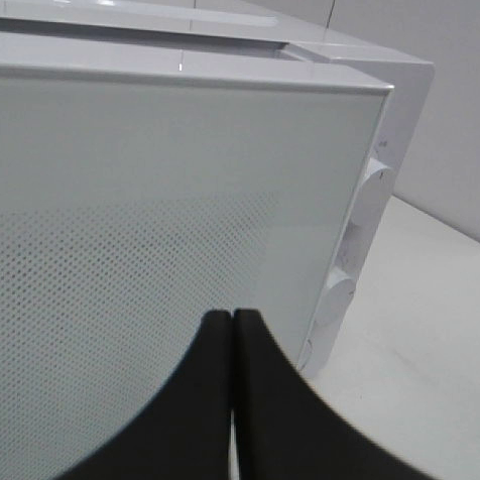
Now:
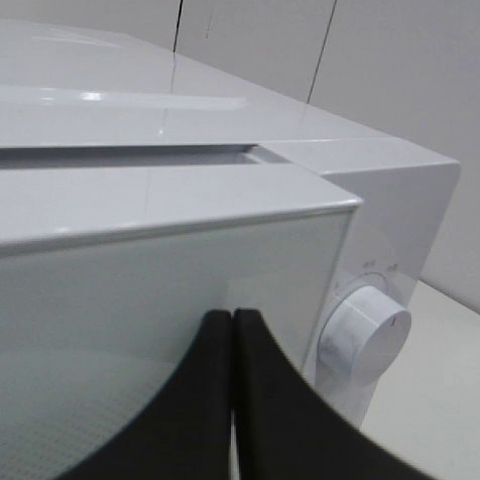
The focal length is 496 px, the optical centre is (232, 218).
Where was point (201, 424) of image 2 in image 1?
on the gripper
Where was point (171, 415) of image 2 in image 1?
on the gripper
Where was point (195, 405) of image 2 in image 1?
on the gripper
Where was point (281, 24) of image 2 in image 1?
out of view
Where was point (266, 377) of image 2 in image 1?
on the gripper
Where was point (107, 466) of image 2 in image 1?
on the gripper
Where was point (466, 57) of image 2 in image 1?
out of view
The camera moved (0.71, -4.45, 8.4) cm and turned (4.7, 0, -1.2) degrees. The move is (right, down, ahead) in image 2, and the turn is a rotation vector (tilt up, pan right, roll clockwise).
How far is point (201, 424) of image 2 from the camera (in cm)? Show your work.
Same point in image 1: it moves with the camera, so can't triangulate
Depth ≈ 7.2 cm
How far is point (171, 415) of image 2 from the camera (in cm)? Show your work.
Same point in image 1: it moves with the camera, so can't triangulate
Depth ≈ 7.5 cm
